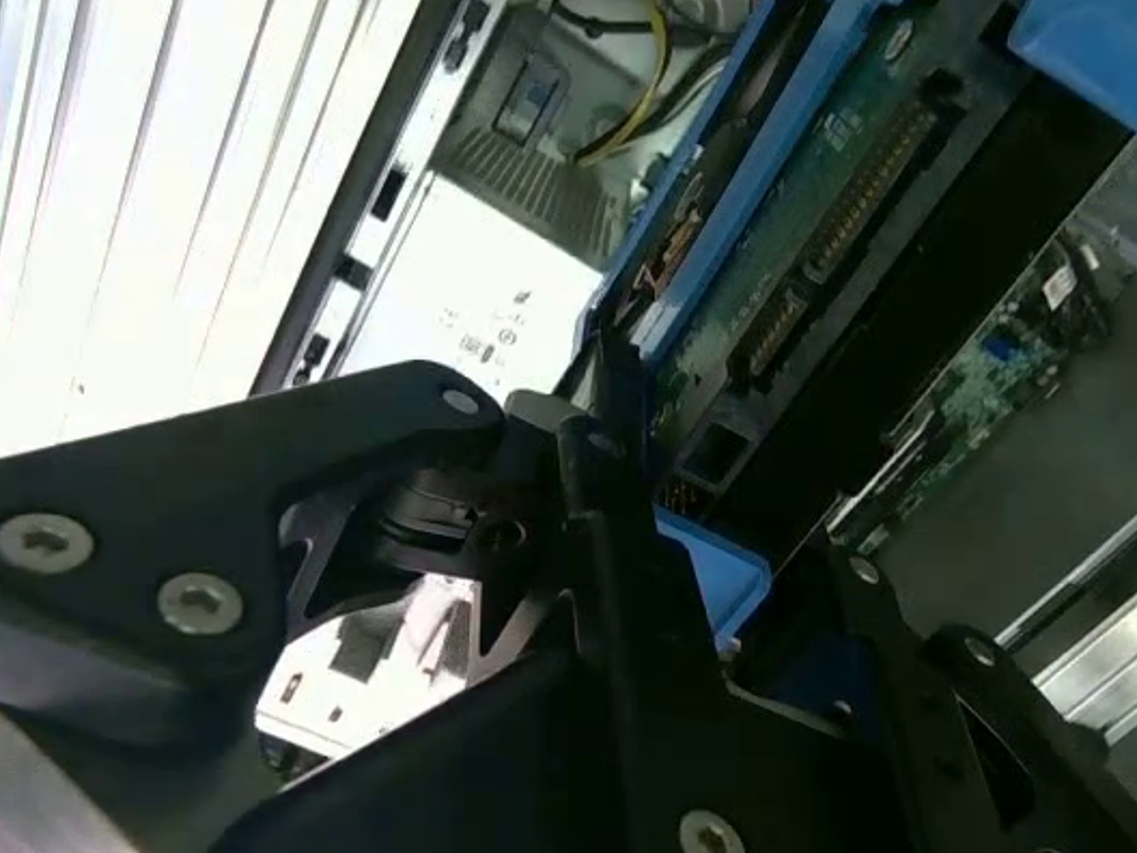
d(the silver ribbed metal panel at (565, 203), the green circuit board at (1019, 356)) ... 0.28 metres
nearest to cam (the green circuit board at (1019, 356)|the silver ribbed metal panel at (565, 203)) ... the silver ribbed metal panel
